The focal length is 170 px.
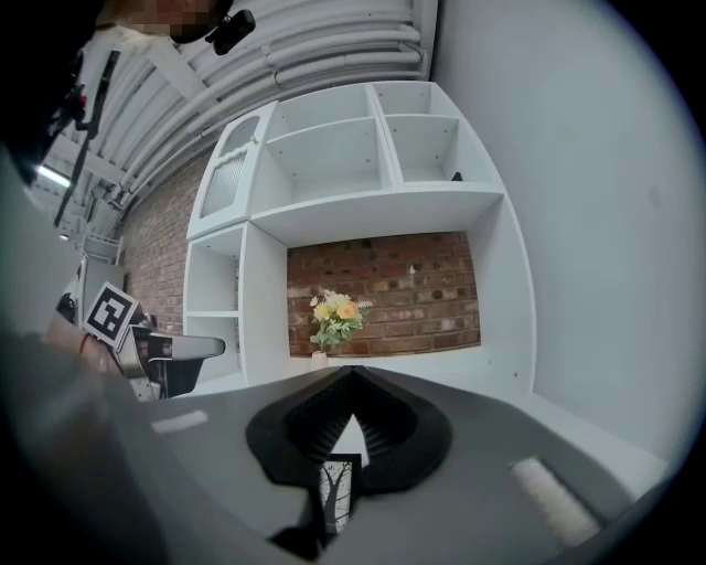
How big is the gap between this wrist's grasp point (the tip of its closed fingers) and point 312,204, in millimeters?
364

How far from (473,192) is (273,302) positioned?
634mm

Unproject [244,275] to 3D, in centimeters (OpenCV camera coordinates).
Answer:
(-27.2, -1.7, 37.1)

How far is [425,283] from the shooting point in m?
0.61

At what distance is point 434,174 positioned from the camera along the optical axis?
579 millimetres

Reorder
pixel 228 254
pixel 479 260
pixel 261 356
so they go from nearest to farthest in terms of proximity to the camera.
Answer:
pixel 261 356 → pixel 479 260 → pixel 228 254

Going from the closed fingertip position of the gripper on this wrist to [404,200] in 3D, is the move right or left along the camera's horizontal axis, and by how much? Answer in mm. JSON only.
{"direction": "right", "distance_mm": 130}

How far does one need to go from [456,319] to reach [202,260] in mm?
962

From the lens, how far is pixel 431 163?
0.57 metres

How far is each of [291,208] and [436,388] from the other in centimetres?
43.2

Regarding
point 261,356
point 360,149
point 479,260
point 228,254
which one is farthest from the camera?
point 228,254

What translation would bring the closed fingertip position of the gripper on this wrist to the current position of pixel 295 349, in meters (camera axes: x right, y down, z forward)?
(-0.233, 0.225, 0.530)

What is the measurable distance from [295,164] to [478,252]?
0.74 meters

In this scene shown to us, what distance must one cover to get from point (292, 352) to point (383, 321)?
392 mm

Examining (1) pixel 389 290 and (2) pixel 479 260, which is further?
(1) pixel 389 290

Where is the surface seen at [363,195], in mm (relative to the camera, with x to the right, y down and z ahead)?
(23, -196, 353)

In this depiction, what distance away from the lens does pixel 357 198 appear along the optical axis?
35.7cm

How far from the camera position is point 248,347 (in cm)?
35.7

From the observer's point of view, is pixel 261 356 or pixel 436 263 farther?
pixel 436 263

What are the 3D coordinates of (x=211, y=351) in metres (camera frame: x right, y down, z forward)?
(-0.196, 0.096, 0.178)

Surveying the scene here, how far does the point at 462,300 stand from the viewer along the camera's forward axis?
58.1cm

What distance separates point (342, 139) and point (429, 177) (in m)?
0.37

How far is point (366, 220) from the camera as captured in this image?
0.46 metres

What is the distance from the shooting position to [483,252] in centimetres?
44.2

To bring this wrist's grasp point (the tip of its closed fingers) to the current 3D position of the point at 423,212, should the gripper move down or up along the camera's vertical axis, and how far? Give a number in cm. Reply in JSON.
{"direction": "up", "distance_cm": 24.7}

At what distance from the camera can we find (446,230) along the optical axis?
0.54m
